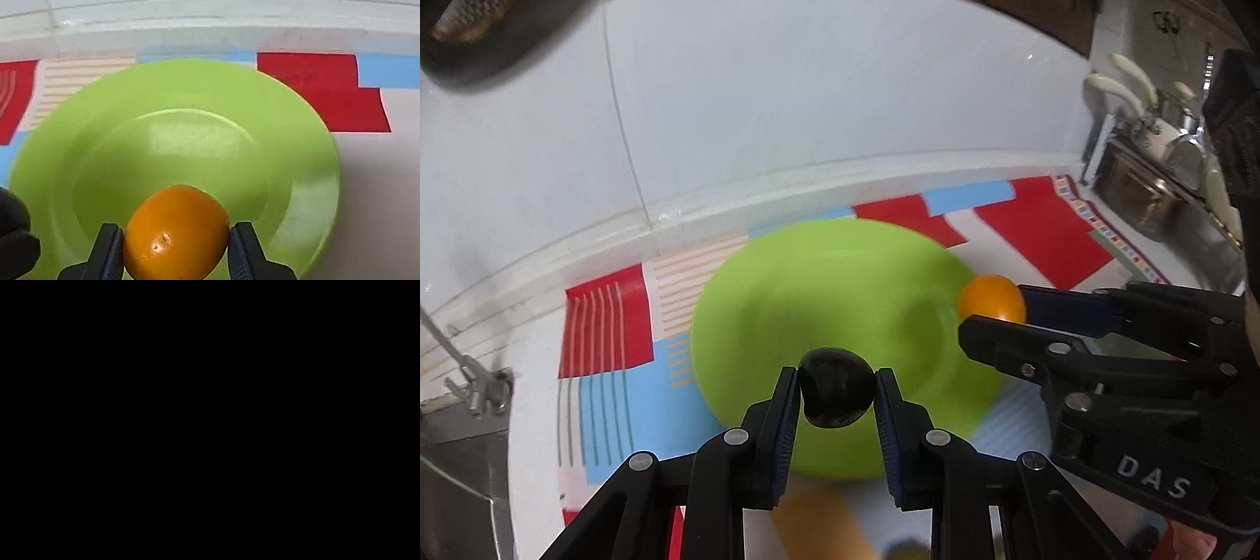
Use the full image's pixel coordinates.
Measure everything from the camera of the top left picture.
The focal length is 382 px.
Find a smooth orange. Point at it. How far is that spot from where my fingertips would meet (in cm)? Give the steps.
Where the fingertips would meet: at (179, 235), depth ≈ 12.9 cm
Smooth orange: at (175, 239), depth ≈ 10.5 cm
Forward = object depth - fingertip depth = 10.5 - 12.9 = -2.4 cm
Right of the fingertips ≈ -0.1 cm
Down from the fingertips ≈ -0.6 cm
Total distance = sqrt(forward^2 + right^2 + down^2) = sqrt((-2.4)^2 + (-0.1)^2 + (-0.6)^2) = 2.5 cm
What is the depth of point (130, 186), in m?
0.25
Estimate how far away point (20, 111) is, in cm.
32.4
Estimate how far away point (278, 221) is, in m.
0.21
